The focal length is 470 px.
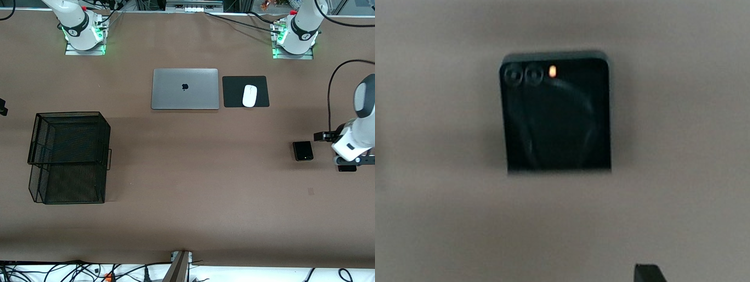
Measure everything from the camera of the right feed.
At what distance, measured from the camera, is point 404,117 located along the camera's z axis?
32.7 cm

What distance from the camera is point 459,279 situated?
387mm

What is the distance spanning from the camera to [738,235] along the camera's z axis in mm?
365

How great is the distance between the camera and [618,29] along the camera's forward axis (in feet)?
0.983

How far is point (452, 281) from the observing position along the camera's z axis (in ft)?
1.275

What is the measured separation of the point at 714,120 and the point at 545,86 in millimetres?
118

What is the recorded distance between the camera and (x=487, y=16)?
296 mm

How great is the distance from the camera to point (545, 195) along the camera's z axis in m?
0.352

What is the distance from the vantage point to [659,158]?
33.9 centimetres

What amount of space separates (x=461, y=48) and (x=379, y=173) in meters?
0.119

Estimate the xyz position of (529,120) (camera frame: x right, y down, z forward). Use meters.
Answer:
(-0.022, -0.014, 0.311)

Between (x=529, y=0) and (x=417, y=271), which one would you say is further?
(x=417, y=271)

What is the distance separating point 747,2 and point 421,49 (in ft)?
0.690

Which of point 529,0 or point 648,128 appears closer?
point 529,0

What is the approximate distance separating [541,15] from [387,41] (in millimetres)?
106

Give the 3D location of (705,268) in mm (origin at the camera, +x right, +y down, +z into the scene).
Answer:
(108, 96, 379)

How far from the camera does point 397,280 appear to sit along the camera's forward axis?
0.389 meters

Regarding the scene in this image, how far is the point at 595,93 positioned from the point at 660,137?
62mm

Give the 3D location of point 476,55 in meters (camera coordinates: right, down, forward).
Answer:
(-0.058, -0.057, 0.307)

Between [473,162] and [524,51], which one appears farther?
[473,162]

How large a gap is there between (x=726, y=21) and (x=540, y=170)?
0.155m

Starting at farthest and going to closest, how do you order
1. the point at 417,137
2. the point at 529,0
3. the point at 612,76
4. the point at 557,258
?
the point at 557,258, the point at 417,137, the point at 612,76, the point at 529,0

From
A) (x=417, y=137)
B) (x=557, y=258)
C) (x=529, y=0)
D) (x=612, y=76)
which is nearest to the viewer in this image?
(x=529, y=0)
